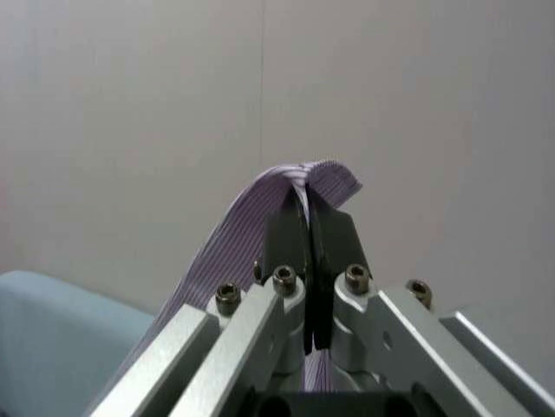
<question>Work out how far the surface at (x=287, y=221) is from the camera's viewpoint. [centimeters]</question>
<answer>12</answer>
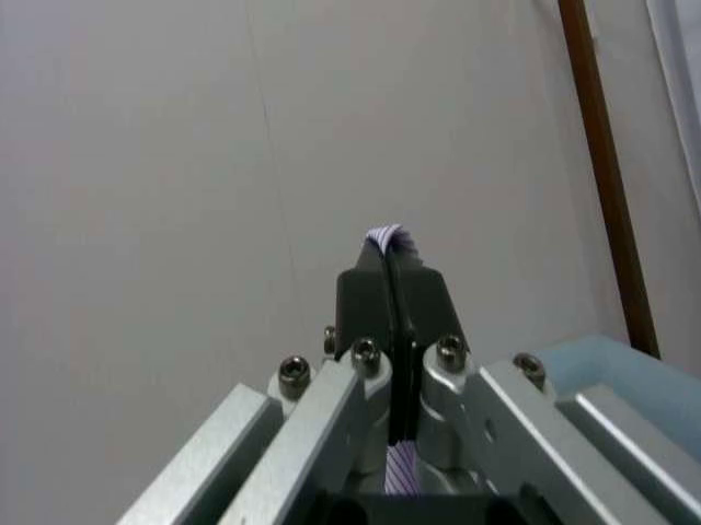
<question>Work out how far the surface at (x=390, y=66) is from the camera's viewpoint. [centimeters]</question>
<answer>80</answer>
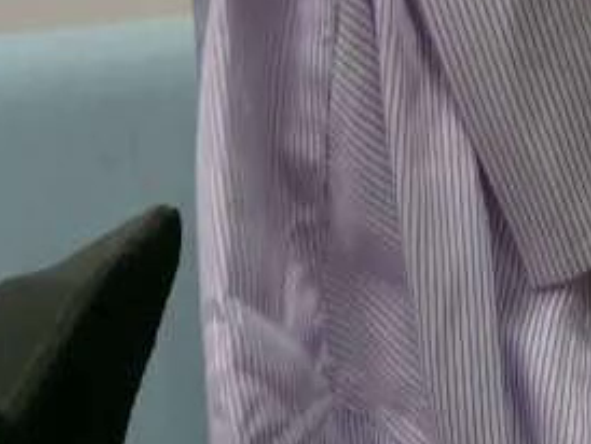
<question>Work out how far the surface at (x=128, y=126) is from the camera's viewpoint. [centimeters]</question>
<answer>46</answer>
